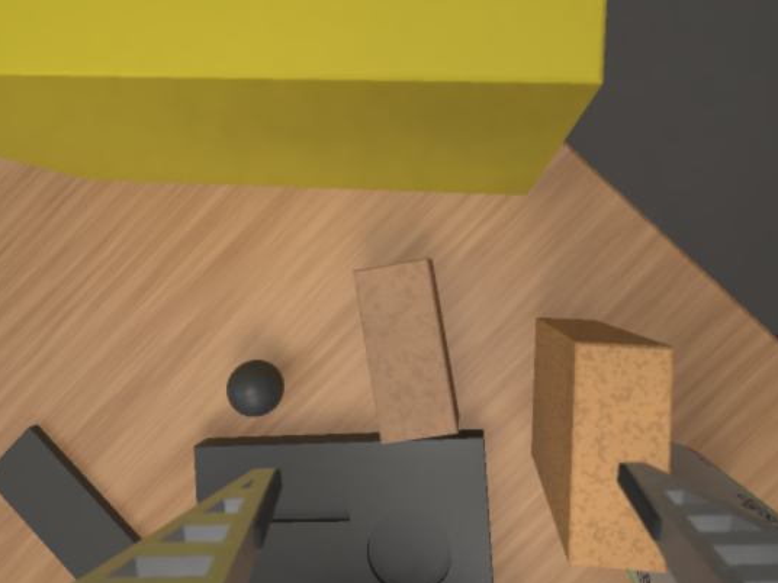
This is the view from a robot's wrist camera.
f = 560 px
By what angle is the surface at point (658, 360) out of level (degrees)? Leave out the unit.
0
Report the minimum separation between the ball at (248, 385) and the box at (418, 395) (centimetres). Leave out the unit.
4
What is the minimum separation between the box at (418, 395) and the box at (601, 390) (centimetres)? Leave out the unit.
3
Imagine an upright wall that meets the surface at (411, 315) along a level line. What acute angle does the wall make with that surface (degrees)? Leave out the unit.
90
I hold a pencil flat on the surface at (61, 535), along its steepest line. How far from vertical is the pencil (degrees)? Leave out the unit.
90
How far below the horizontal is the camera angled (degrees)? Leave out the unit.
81
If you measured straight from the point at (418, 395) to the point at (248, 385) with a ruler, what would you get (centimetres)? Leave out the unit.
7
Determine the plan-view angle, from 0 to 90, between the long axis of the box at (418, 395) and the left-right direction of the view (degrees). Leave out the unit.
80
